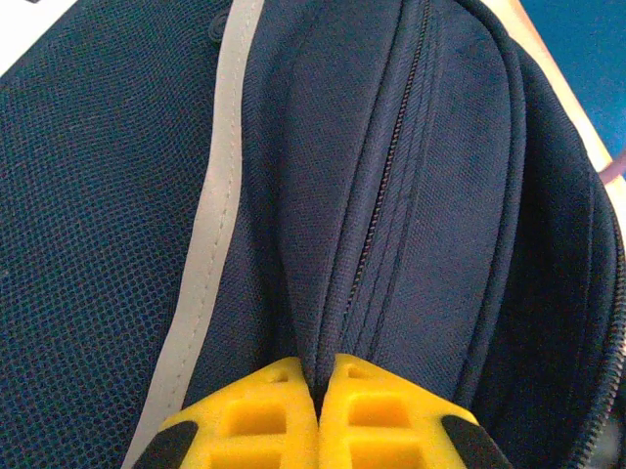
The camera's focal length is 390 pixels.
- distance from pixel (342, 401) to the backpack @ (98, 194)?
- 0.108 m
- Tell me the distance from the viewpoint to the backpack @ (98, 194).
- 0.130 m
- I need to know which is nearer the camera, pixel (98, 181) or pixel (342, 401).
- pixel (342, 401)
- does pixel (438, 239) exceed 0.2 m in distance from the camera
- no
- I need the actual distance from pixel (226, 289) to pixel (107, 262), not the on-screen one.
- 0.044 m
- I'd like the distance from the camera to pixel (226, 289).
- 0.106 m
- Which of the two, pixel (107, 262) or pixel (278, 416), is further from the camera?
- pixel (107, 262)
